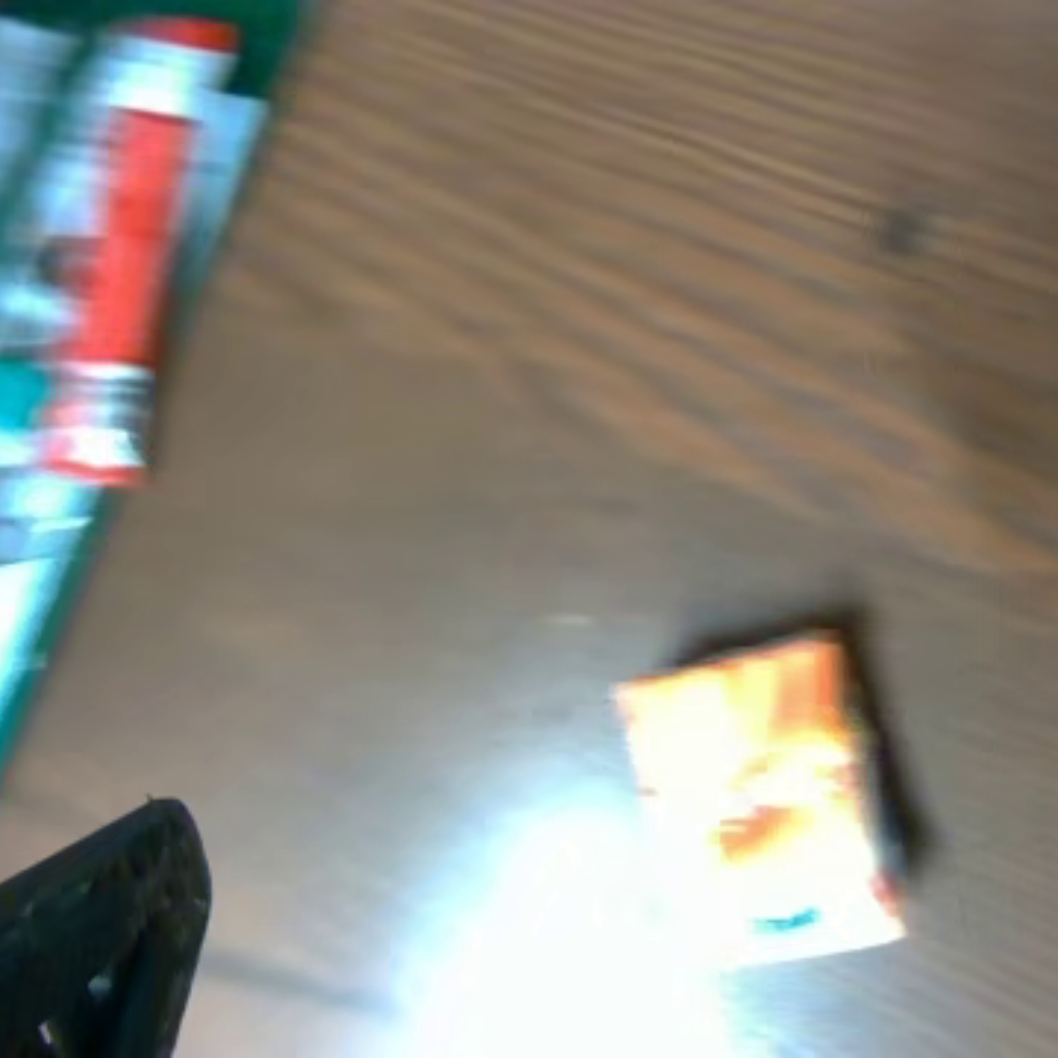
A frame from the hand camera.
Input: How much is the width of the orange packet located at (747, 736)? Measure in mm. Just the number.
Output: 56
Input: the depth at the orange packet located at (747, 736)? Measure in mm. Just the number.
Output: 235
